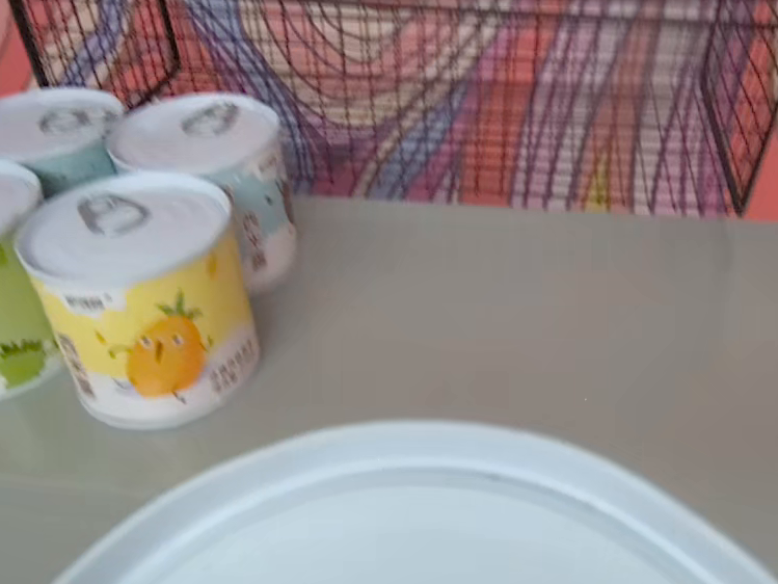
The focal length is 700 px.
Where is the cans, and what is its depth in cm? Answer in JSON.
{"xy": [136, 301], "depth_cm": 24.0}
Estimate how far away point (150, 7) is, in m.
0.52
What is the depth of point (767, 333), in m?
0.30
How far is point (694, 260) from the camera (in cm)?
34.0
